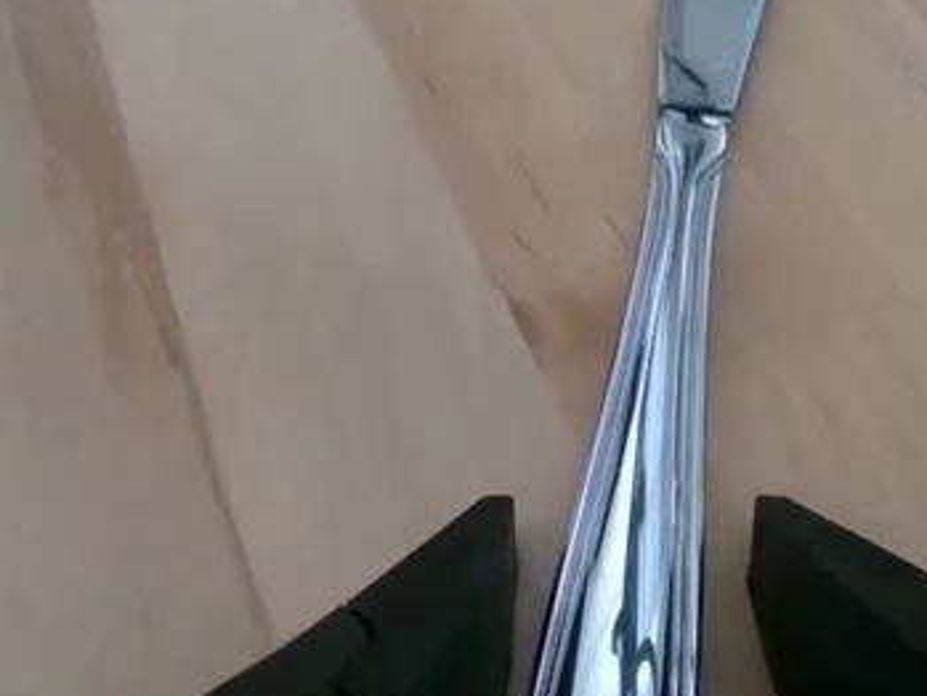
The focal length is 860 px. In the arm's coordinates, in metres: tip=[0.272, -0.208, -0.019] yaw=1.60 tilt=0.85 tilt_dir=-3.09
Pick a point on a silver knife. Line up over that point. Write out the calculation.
Silver knife: pixel (649, 463)
Spot straight below the gripper: (639, 543)
Offset right in the image ≈ 0.001 m
Offset up in the image ≈ 0.008 m
Image right, in the arm's axes = (cos(yaw), sin(yaw)) = (cos(1.60), sin(1.60)) = (-0.029, 1.000)
Image up, in the arm's axes = (-sin(yaw), cos(yaw)) = (-1.000, -0.029)
Move = offset right · image right + offset up · image up = 0.001 · (-0.029, 1.000) + 0.008 · (-1.000, -0.029) = (-0.008, 0.001) m
New position = tip + move = (0.272, -0.208) + (-0.008, 0.001) = (0.264, -0.207) m
Length of the move = √((-0.008)² + 0.001²) = 0.008 m
Already lined up (within 0.02 m)? 0.008 < 0.02, so yes
